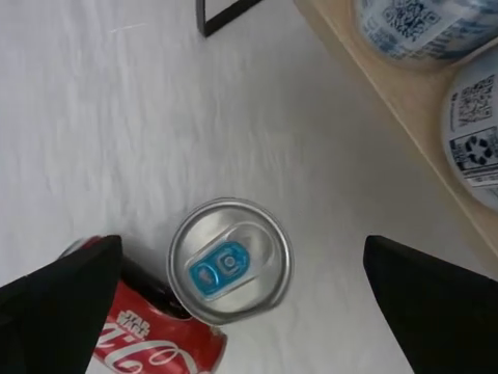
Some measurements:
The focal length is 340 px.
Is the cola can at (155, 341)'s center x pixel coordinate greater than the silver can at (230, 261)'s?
no
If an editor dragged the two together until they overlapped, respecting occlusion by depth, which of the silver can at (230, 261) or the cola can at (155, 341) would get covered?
the cola can
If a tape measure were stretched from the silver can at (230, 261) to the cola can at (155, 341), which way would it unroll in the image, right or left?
left
